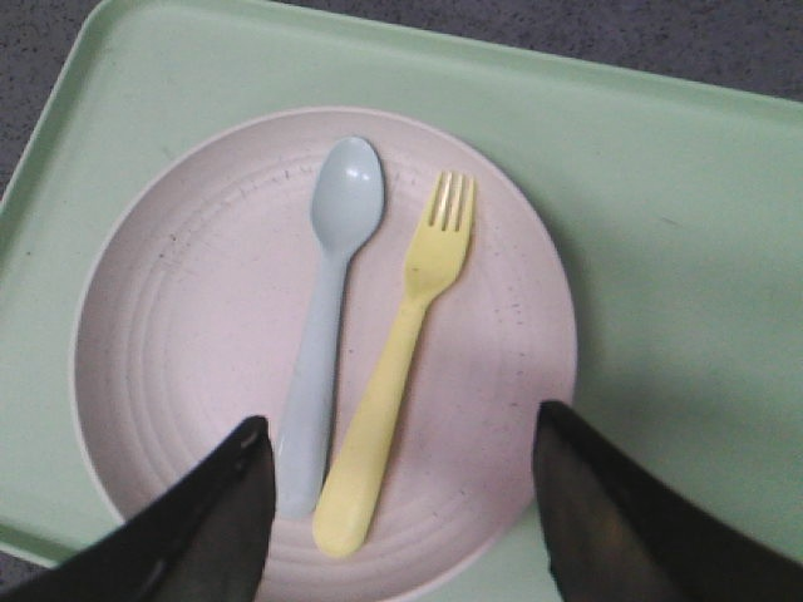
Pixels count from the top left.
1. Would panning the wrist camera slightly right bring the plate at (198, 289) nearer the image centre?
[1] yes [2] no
[2]
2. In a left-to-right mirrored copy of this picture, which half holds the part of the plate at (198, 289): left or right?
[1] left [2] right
[2]
